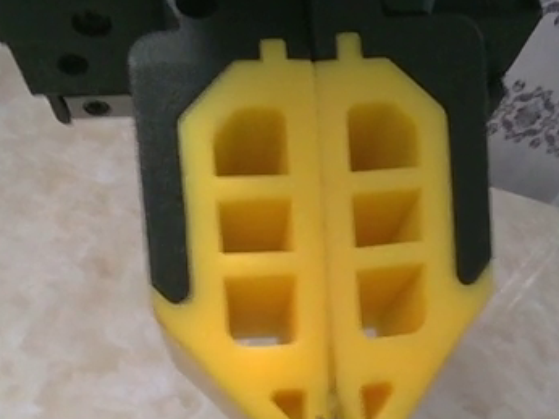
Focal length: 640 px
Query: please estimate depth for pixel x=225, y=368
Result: 89 mm
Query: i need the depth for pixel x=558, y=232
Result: 700 mm
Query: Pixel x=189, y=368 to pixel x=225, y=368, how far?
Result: 7 mm
